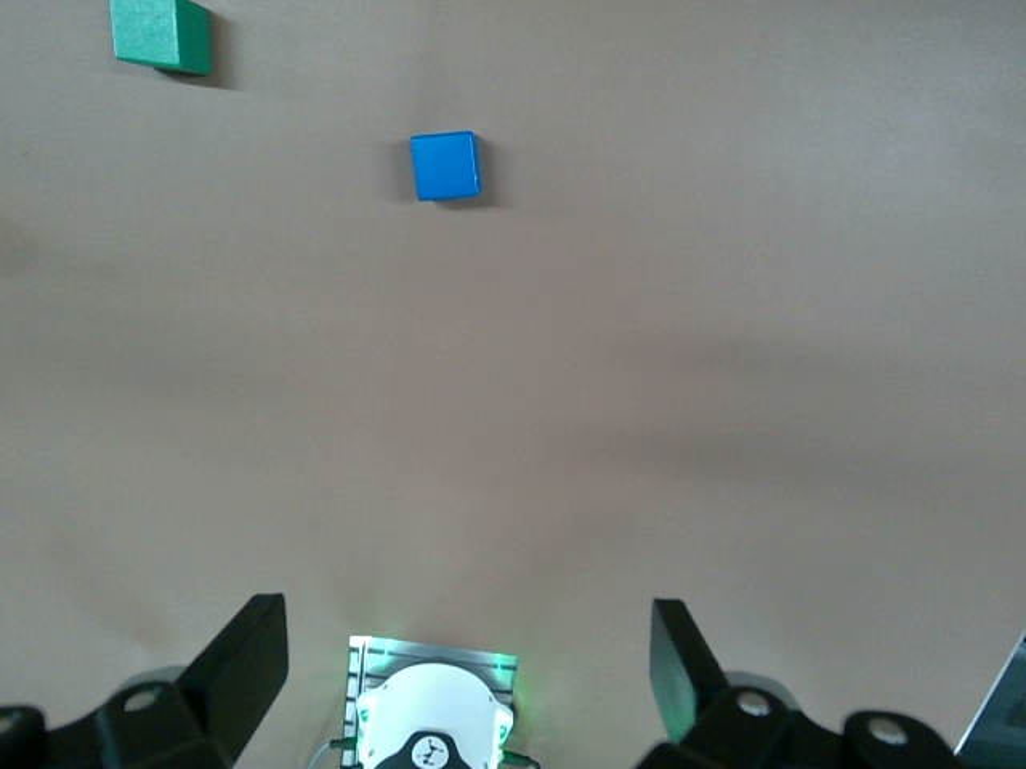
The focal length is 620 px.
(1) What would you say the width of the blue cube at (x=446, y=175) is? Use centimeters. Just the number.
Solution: 4.9
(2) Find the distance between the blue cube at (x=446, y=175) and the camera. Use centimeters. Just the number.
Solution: 48.8
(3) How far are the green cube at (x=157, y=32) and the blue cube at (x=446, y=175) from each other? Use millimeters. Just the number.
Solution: 234
